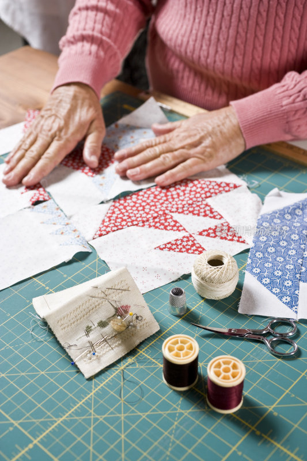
Tell me if the cream plastic spool @ column 180, row 354 is wider than 5 centimeters.
Answer:
No
how wide would u say the sweater ribbed cuff @ column 261, row 117 is
Reply in plain English.
Answer:
6.5 centimeters or so.
how far away is the spool of thread @ column 180, row 362 from the camera in this shot
Reply in plain English.
Answer:
I'd say 61.5 centimeters.
how long the scissors @ column 262, row 332 is? Reply in plain English.
Answer:
Maybe 10.4 centimeters.
How much distance separates the camera from the dark red thread spool @ column 225, row 384? Reply in plain English.
Answer:
Looks like 60.0 centimeters.
